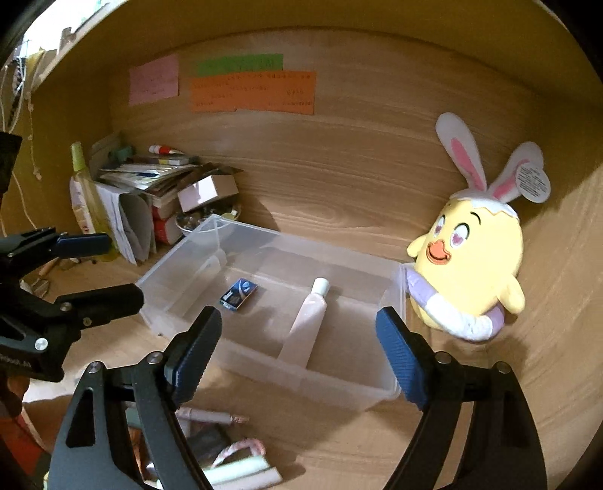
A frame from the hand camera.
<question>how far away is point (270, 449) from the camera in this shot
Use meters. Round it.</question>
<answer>0.15m.</answer>
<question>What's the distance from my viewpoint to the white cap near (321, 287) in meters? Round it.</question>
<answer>Close to 0.29m.</answer>
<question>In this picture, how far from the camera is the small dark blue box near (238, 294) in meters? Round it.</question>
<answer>About 0.29m from the camera.</answer>
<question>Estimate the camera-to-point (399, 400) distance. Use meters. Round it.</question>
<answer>Its depth is about 0.19m.</answer>
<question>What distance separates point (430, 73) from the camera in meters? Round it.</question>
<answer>Close to 0.20m.</answer>
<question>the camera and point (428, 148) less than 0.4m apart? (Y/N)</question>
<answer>Y</answer>
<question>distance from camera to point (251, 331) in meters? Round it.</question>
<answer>Roughly 0.26m.</answer>
